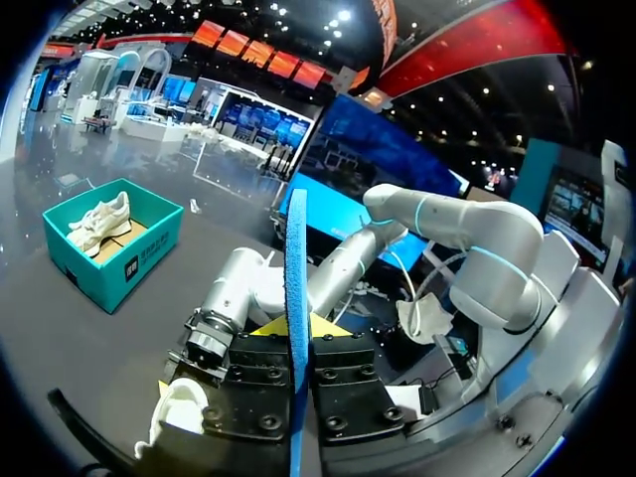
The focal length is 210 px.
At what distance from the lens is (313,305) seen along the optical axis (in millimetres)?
424

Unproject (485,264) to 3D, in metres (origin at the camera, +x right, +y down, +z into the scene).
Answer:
(0.244, 0.038, 0.217)

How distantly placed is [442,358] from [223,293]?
1.111 metres

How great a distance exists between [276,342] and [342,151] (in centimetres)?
218.0

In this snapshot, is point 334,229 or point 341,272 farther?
point 334,229

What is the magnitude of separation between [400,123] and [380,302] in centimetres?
625.4

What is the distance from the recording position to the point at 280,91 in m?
5.424

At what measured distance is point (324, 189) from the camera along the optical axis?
7.279 ft

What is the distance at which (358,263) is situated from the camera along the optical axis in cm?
49.3

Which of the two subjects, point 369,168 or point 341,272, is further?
point 369,168

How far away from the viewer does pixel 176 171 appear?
10.250 feet

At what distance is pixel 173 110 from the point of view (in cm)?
397.2

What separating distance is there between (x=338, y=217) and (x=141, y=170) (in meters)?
3.169

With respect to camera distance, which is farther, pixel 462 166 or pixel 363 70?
pixel 462 166

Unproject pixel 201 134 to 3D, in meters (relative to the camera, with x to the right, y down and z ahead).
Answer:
(-3.212, -3.023, 5.046)

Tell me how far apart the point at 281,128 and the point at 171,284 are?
668.1 centimetres

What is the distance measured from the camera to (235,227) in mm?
2618

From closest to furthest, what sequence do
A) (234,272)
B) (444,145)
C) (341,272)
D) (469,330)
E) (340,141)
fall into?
(234,272)
(341,272)
(469,330)
(340,141)
(444,145)

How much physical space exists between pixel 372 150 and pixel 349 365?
224.1 cm

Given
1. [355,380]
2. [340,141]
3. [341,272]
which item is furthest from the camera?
[340,141]

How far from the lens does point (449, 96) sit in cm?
387.9

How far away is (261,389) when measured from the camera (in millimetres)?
60

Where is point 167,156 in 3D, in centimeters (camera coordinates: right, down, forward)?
(-295.6, -167.4, 337.5)
